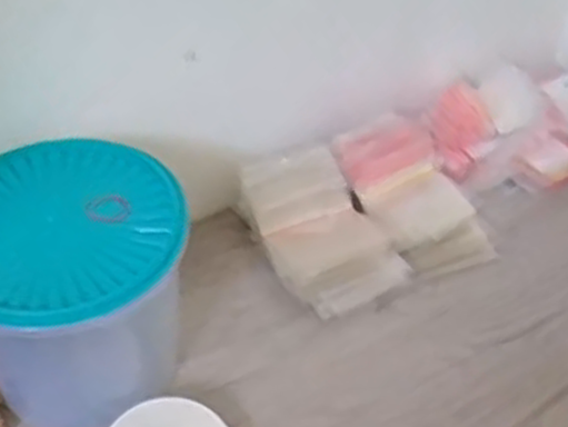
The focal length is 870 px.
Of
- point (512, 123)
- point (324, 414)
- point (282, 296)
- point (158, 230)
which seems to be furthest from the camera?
point (512, 123)

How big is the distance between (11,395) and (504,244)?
1.721 feet

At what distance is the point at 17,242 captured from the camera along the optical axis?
683mm

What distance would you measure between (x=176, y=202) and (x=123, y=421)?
0.627 feet

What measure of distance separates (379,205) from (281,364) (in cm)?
22.5

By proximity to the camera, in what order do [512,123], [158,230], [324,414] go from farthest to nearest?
1. [512,123]
2. [324,414]
3. [158,230]

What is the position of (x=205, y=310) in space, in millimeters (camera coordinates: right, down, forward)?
(-80, 99, 883)

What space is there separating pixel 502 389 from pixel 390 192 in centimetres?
25.0

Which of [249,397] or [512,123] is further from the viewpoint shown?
[512,123]

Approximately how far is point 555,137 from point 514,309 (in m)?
0.271

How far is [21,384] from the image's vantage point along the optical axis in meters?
0.752

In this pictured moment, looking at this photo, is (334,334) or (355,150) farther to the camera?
(355,150)

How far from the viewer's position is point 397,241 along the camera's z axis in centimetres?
89.6

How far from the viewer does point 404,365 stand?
826mm

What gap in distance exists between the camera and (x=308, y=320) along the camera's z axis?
0.852 m

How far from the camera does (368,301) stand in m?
0.862

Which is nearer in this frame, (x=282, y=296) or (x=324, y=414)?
(x=324, y=414)

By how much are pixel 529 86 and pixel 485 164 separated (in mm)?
106

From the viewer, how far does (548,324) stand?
2.802ft

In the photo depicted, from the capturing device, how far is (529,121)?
1.036 meters

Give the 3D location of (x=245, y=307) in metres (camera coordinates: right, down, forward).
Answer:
(-0.039, 0.095, 0.876)

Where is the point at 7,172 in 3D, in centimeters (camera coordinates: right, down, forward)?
(-23.6, -3.5, 74.3)

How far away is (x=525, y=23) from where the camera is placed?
107.6cm
